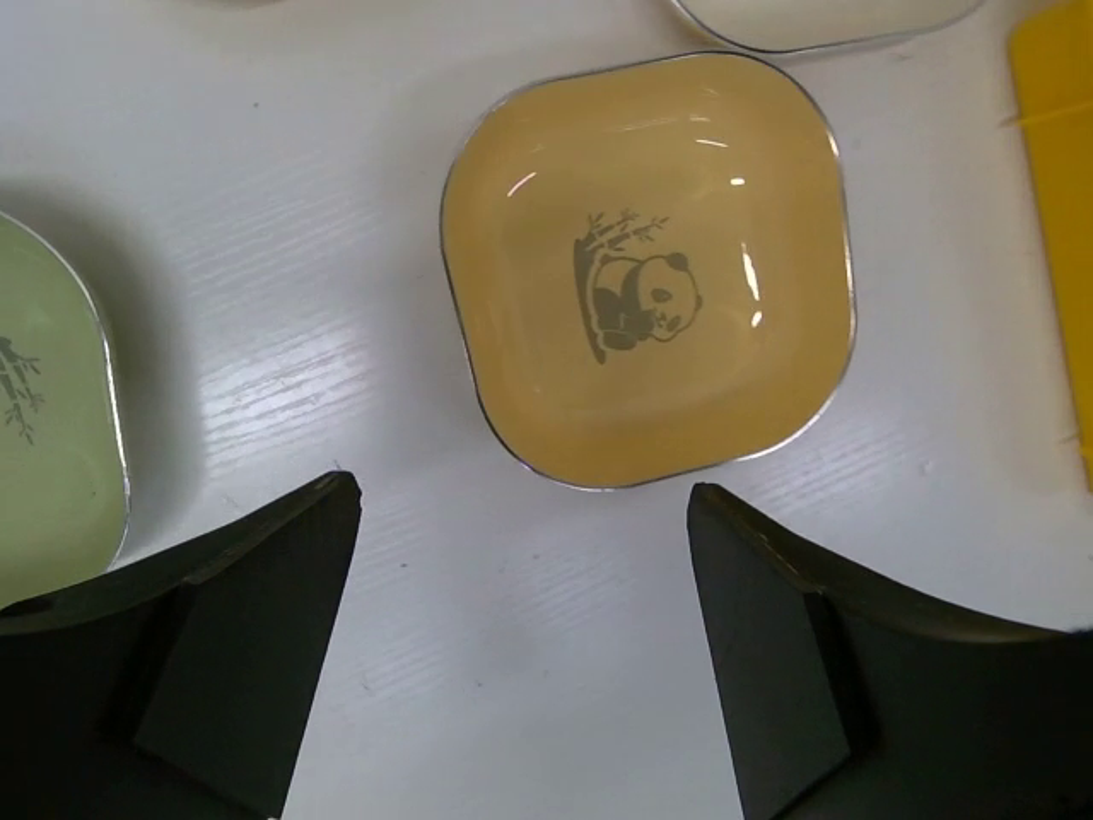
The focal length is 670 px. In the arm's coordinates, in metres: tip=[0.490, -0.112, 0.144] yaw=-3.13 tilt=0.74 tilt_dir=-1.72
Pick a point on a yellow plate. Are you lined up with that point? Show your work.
Yellow plate: pixel (642, 221)
Spot straight below the gripper: (494, 424)
Offset right in the image: about 0.060 m
Offset up in the image: about 0.075 m
Image right, in the arm's axes = (cos(yaw), sin(yaw)) = (cos(-3.13), sin(-3.13)) = (-1.000, -0.012)
Image up, in the arm's axes = (-sin(yaw), cos(yaw)) = (0.012, -1.000)
Move = offset right * image right + offset up * image up = 0.060 * (-1.000, -0.012) + 0.075 * (0.012, -1.000) = (-0.059, -0.076) m
Goal = tip + move = (0.490, -0.112) + (-0.059, -0.076) = (0.431, -0.188) m
Distance to move = sqrt((-0.059)^2 + (-0.076)^2) = 0.096 m
Lined up (within 0.02 m)? 0.096 >= 0.02, so no
